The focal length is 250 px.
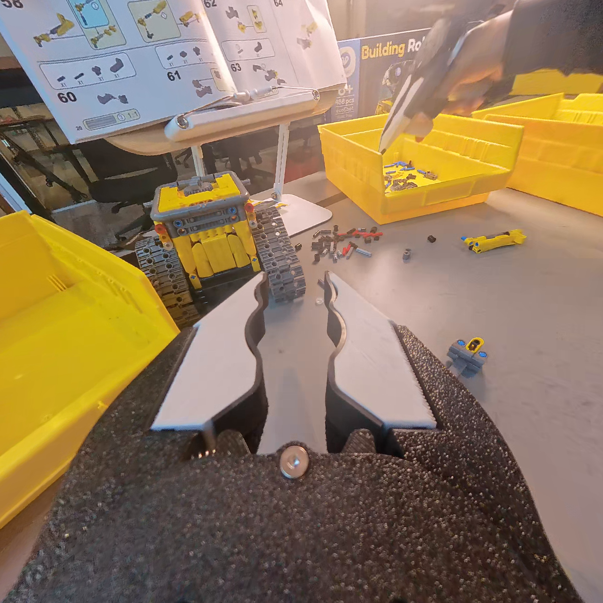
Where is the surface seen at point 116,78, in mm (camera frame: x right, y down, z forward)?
(-172, -207, 235)

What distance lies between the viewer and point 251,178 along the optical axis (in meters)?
2.506

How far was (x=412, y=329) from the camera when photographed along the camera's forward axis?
24.1cm

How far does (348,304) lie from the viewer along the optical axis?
0.108m

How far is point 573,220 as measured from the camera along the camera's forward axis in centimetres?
35.0

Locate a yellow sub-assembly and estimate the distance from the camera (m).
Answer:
(496, 240), 0.309 m

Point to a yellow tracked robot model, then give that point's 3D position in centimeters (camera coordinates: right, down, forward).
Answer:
[202, 235], at (-9.3, -6.2, 23.7)

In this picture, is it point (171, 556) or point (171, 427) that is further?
point (171, 427)

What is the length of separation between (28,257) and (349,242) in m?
0.411

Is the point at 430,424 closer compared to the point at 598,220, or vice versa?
the point at 430,424

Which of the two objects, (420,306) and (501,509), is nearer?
(501,509)

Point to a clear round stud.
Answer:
(319, 301)

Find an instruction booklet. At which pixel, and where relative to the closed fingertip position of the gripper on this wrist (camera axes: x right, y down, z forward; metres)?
[130, 65], offset (-0.160, -0.207, 0.085)

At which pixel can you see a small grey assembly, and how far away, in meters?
(468, 354), 0.191 meters

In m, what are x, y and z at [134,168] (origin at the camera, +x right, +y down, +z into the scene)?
(-1.240, -0.986, 1.880)

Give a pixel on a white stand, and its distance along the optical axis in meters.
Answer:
[306, 212], 0.452 meters

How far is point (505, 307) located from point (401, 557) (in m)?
0.280

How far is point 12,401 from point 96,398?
142 millimetres

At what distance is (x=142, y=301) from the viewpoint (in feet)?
0.655

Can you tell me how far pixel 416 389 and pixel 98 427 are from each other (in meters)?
0.084

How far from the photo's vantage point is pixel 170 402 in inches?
2.66

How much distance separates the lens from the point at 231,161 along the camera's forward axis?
1.947 m

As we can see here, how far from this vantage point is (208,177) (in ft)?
0.934
